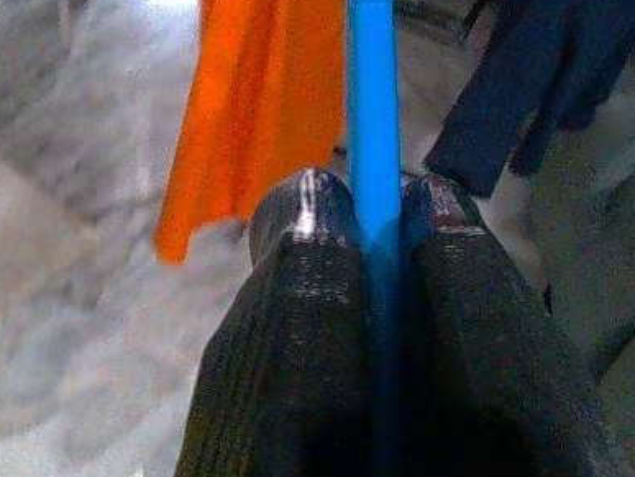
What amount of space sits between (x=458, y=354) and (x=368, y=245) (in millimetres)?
26

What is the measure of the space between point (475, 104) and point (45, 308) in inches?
25.79

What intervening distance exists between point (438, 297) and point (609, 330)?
991 mm

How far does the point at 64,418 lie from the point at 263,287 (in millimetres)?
889

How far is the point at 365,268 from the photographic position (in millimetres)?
84

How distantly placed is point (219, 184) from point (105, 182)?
0.287 m

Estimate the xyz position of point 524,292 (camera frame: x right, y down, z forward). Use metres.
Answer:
(0.022, 0.006, 0.070)

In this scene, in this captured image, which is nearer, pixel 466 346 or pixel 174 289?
pixel 466 346

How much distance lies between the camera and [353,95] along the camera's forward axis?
0.092m

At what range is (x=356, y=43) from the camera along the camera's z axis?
0.092m

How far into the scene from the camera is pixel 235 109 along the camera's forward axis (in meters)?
0.830

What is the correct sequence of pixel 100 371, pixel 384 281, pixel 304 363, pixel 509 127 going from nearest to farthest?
pixel 304 363 → pixel 384 281 → pixel 509 127 → pixel 100 371

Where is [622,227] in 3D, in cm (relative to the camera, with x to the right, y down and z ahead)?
(45.3, -1.7, 99.0)

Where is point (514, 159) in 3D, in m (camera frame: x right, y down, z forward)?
(0.251, -0.100, 0.844)

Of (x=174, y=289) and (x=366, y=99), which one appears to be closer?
(x=366, y=99)

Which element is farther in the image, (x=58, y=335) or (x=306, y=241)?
(x=58, y=335)

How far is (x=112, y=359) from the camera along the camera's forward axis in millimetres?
931

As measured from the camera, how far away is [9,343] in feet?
2.966

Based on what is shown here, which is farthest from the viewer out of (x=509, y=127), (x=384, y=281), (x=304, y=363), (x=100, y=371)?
(x=100, y=371)

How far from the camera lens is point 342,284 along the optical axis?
0.069 m

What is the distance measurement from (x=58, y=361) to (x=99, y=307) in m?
0.098

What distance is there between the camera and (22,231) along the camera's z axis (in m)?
1.009

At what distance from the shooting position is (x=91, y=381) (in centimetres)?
90.6
